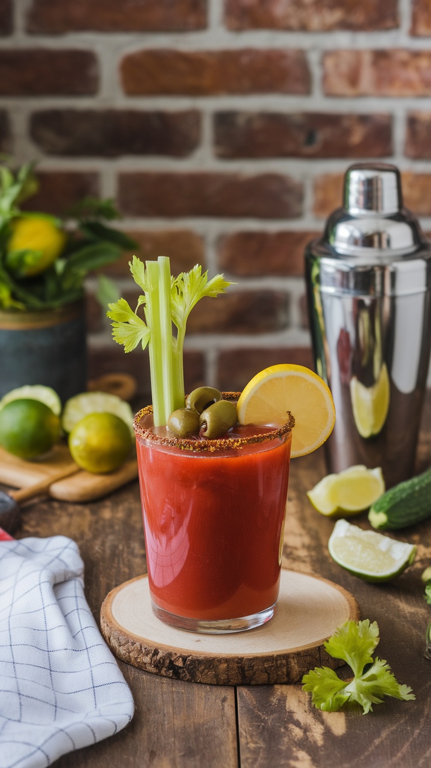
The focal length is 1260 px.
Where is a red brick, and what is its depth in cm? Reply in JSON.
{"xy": [215, 71], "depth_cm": 119.3}
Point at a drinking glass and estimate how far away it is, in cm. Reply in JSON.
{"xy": [213, 524], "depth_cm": 74.4}
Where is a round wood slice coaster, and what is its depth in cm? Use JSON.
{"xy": [234, 649], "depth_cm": 74.0}
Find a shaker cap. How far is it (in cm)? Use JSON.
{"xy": [372, 216], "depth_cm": 95.7}
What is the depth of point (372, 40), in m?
1.18
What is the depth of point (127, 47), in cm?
118.3
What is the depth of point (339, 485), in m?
0.94
